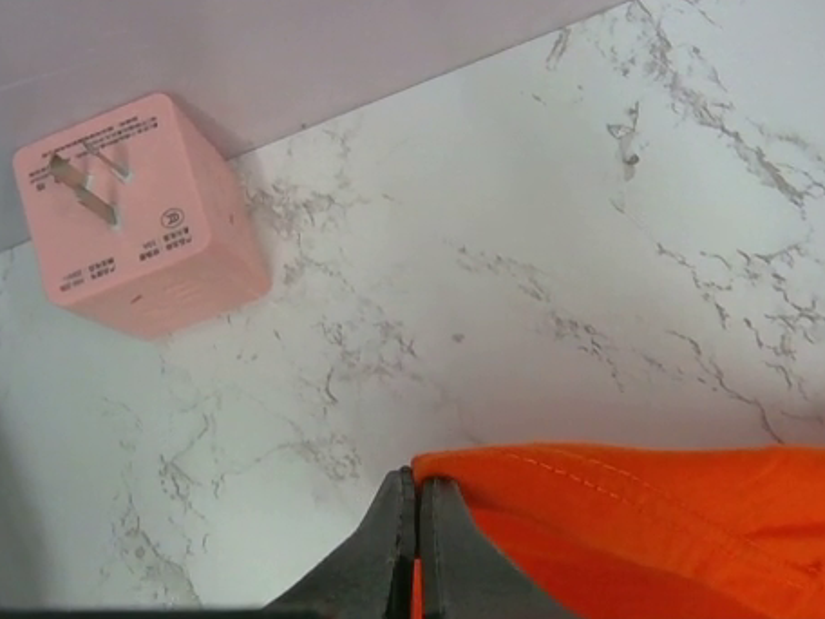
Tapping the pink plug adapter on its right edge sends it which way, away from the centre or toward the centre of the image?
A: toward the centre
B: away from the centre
B
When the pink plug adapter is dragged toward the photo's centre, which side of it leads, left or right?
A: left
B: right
B
